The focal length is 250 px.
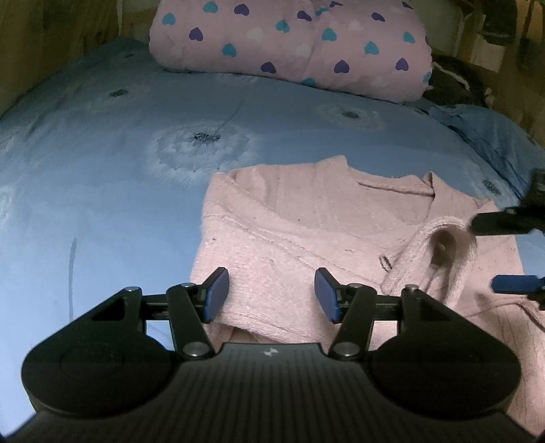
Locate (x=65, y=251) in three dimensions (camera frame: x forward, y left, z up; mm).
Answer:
(195, 212, -38)

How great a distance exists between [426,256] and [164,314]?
20.4 cm

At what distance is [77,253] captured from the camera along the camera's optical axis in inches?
7.77

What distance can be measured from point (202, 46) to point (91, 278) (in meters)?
0.635

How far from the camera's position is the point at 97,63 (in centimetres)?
75.3

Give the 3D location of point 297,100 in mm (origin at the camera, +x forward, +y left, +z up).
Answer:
(543, -55, 262)

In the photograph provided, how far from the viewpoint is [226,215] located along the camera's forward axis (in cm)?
21.6

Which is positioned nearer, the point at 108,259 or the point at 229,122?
the point at 108,259

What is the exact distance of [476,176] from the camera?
16.61 inches

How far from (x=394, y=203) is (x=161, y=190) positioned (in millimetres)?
288

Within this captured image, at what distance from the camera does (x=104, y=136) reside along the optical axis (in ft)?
1.160

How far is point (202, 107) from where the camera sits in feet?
1.493

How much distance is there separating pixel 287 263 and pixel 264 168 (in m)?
0.159

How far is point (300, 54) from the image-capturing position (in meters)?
0.563

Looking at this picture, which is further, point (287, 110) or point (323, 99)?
point (323, 99)

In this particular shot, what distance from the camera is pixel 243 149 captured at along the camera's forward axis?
1.154ft

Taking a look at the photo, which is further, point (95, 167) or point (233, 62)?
point (233, 62)

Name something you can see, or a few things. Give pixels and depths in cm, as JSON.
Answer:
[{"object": "blue bedsheet", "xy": [102, 177], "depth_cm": 27.9}]
